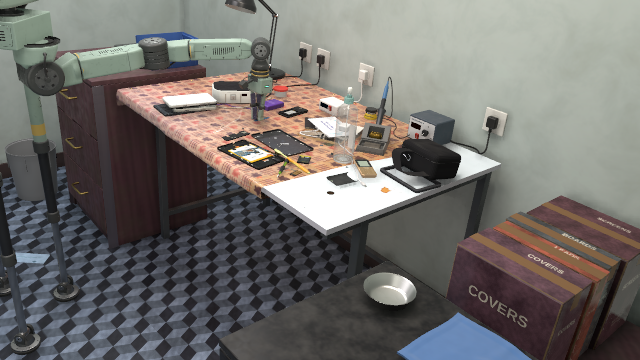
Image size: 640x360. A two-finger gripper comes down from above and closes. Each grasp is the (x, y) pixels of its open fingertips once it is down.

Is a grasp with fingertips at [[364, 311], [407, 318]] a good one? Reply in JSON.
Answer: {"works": false, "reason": "slips"}

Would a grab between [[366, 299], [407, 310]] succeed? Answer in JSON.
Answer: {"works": true}

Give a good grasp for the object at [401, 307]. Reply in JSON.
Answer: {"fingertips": [[365, 304], [407, 310]]}

